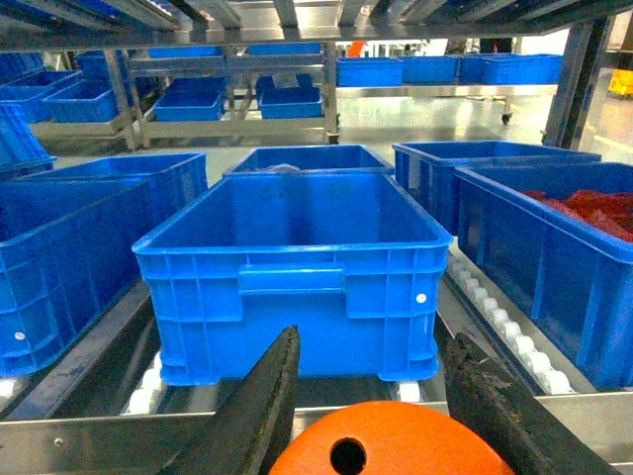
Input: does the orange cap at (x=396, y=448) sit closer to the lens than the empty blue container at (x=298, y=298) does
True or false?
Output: True
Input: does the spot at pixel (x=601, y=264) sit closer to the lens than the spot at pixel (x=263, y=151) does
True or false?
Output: True
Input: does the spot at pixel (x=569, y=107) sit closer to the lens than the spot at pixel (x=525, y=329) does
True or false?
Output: False
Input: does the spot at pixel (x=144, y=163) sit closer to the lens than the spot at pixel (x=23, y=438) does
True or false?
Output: False
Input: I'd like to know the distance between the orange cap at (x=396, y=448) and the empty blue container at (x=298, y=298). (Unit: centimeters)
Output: 34.4
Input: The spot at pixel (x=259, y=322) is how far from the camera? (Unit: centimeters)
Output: 41.3
